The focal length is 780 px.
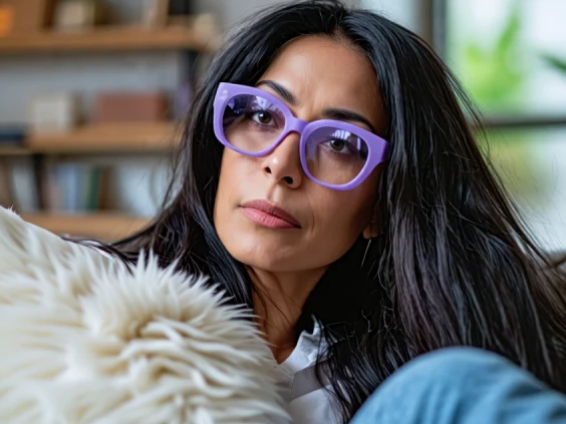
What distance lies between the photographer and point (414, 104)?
110 centimetres

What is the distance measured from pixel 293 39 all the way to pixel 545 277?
0.49 m

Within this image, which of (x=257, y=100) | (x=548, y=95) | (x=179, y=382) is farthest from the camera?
(x=548, y=95)

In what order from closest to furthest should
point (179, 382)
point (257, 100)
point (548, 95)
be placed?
point (179, 382)
point (257, 100)
point (548, 95)

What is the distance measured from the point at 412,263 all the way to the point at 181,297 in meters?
0.36

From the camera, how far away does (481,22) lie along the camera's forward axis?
3.45m

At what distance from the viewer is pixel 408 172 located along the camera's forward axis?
1084mm

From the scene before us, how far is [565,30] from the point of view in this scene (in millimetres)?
3327

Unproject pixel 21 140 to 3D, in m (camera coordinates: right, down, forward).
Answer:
(-1.18, -0.32, 3.57)

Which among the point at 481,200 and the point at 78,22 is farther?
the point at 78,22

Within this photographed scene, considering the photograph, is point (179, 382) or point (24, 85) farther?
point (24, 85)

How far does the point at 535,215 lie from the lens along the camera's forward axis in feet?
4.64

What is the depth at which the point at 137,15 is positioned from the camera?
145 inches

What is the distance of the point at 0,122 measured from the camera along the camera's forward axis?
3846 millimetres

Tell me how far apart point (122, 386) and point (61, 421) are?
0.06 m

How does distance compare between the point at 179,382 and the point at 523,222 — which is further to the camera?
the point at 523,222

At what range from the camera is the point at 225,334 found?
83 centimetres

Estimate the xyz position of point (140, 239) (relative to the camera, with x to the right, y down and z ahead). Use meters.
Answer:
(-0.22, 0.04, 1.22)

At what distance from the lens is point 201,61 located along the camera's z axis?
11.6ft

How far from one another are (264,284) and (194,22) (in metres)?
2.54

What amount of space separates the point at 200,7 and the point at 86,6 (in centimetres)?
51

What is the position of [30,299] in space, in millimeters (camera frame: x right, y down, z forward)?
(-255, 88, 798)

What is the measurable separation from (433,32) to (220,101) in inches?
99.1
